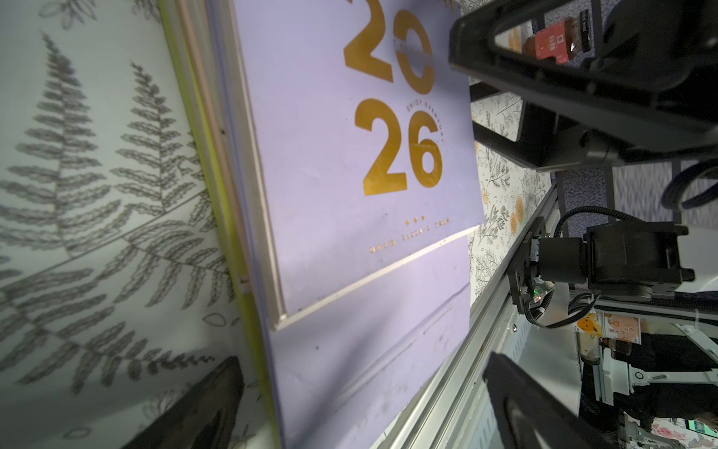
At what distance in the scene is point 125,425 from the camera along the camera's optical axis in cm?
7.7

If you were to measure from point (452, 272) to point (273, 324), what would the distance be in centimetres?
12.9

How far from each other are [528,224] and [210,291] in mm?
464

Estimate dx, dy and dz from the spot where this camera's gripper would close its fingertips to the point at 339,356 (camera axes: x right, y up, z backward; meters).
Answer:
(-0.009, 0.001, -0.004)

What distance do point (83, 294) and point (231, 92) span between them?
6.9 cm

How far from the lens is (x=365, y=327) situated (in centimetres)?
10.9

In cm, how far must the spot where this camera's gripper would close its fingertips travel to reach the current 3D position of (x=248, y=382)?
4.8

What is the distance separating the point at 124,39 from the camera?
0.265 feet

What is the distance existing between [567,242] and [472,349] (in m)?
0.229

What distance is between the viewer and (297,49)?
0.077m

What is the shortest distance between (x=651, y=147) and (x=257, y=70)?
13.0cm

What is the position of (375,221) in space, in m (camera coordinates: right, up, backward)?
(0.005, 0.000, -0.100)

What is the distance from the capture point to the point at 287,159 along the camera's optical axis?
7.3 centimetres

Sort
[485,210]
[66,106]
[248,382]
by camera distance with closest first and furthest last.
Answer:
[66,106], [248,382], [485,210]

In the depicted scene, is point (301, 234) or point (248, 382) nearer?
point (301, 234)

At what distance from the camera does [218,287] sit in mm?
96

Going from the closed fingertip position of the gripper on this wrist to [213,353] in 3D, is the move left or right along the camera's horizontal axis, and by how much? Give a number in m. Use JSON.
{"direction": "left", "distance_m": 0.056}

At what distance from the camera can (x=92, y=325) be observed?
0.073 m

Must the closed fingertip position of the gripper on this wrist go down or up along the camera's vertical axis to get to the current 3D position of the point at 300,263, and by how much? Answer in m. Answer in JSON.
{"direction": "up", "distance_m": 0.039}

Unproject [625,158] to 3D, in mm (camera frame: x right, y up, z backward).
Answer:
(129, 30, -123)

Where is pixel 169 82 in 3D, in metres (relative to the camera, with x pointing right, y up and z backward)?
(-0.068, 0.046, -0.089)

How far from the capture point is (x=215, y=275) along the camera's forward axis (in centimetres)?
9.6

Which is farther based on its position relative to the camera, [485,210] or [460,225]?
[485,210]

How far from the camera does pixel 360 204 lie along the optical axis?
9.4 centimetres

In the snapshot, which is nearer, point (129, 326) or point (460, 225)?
point (129, 326)

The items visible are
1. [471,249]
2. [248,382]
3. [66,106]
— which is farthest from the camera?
[471,249]

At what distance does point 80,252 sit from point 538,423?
0.134 meters
